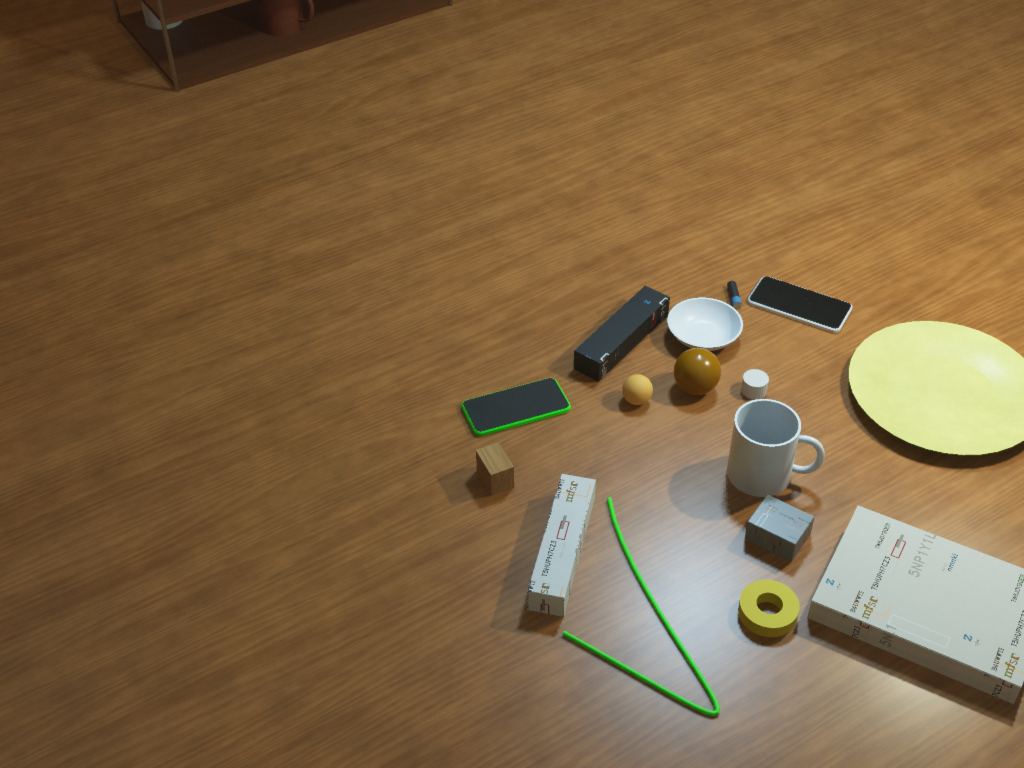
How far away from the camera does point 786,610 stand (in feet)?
5.186

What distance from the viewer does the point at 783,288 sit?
2023 millimetres

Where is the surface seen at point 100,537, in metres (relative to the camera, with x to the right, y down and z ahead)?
(-0.530, 0.198, 1.696)

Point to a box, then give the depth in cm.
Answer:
(621,333), 191.0 cm

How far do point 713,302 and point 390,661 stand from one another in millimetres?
758

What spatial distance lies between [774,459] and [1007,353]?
45.7 centimetres

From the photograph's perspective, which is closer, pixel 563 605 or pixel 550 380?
pixel 563 605

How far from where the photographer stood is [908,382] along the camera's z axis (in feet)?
6.164

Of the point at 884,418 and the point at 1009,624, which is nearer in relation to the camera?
the point at 1009,624

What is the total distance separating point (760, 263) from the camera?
2.079 meters

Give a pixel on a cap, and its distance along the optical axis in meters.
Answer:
[754,384], 1.849 meters

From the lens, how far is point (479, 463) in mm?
1748

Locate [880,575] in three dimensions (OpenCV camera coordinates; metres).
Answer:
(0.447, 0.232, 1.597)

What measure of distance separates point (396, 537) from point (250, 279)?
22.88 inches

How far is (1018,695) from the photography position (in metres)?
1.516

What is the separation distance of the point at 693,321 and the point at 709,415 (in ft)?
0.630

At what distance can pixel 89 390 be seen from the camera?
1.890 metres

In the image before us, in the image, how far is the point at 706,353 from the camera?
183.7 cm

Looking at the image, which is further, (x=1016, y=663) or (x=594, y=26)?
(x=594, y=26)
